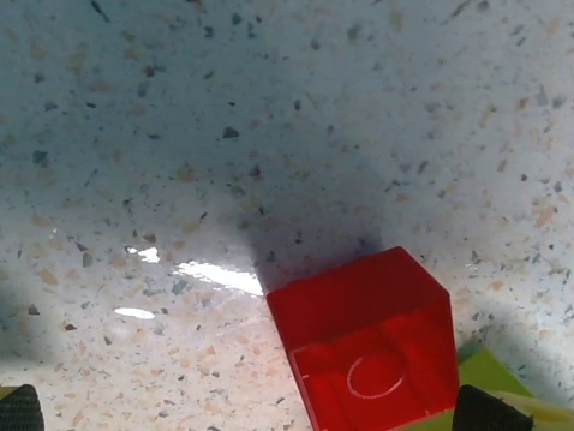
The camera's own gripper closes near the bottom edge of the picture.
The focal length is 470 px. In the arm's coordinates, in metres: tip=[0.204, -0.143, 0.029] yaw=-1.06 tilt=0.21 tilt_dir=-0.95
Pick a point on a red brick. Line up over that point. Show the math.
Red brick: pixel (369, 349)
Going straight down, the gripper lands at: (230, 348)
Offset right in the image ~ 0.024 m
Offset up in the image ~ 0.014 m
Image right, in the arm's axes = (cos(yaw), sin(yaw)) = (cos(-1.06), sin(-1.06)) = (0.489, -0.872)
Image up, in the arm's axes = (-sin(yaw), cos(yaw)) = (0.872, 0.489)
Move = offset right * image right + offset up * image up = 0.024 * (0.489, -0.872) + 0.014 * (0.872, 0.489) = (0.024, -0.014) m
Goal = tip + move = (0.204, -0.143) + (0.024, -0.014) = (0.228, -0.157) m
Distance to move = sqrt(0.024**2 + (-0.014)**2) = 0.028 m
Already lined up (within 0.02 m)? 0.028 >= 0.02, so no
